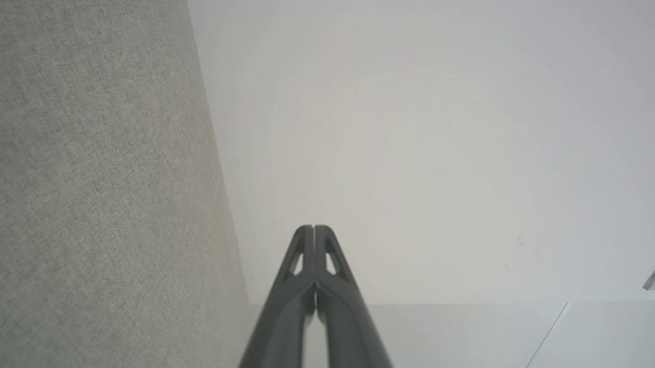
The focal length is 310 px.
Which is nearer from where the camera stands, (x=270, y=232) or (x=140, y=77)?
(x=140, y=77)

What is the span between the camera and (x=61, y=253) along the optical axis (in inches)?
6.11

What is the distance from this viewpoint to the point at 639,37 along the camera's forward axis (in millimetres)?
414

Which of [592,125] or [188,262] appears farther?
[592,125]

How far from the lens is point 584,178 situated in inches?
20.87

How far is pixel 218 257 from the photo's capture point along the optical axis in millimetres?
411

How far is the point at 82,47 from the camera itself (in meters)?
0.169

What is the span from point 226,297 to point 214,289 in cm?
5.7

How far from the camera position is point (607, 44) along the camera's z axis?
418 mm

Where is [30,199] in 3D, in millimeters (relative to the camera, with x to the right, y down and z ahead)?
(-143, 7, 139)

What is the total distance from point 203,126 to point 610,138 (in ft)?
2.005

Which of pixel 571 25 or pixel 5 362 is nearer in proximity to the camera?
pixel 5 362

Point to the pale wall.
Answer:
(451, 123)

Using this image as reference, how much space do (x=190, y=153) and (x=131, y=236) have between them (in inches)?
5.22

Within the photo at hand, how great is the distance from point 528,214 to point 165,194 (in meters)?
0.616

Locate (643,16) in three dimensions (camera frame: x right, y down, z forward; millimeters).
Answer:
(434, -231, 406)

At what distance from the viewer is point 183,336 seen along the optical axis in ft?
0.977

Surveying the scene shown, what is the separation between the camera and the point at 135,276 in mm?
220
